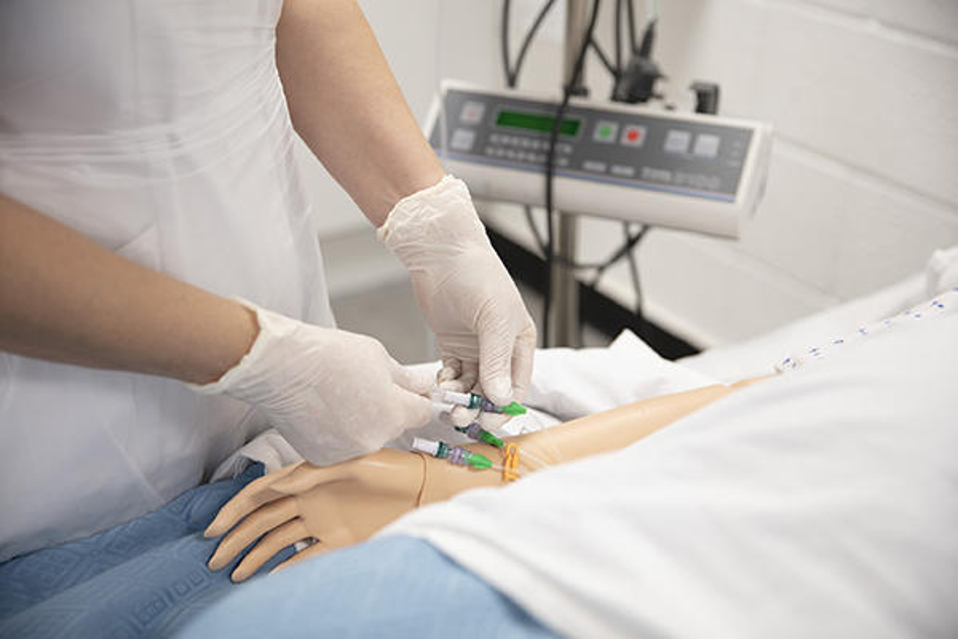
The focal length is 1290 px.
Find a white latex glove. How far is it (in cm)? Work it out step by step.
Position in the image: (324, 387)
Edge pixels: (193, 387), (427, 419)
Size in the image = √((427 - 193)² + (419 - 387)²) = 236 px
Physical size ≈ 17.2 cm
Distance from the camera = focal length × physical size / size in the image = 1290 × 17.2 / 236 = 94.0 cm
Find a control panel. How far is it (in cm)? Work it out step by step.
Position in the image: (602, 158)
Edge pixels: (427, 130), (762, 181)
Size in the image = √((762 - 427)² + (181 - 130)²) = 339 px
Physical size ≈ 37.3 cm
Distance from the camera = focal length × physical size / size in the image = 1290 × 37.3 / 339 = 141.9 cm
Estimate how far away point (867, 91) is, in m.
1.526
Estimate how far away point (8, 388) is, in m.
0.916
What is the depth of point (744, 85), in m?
1.680
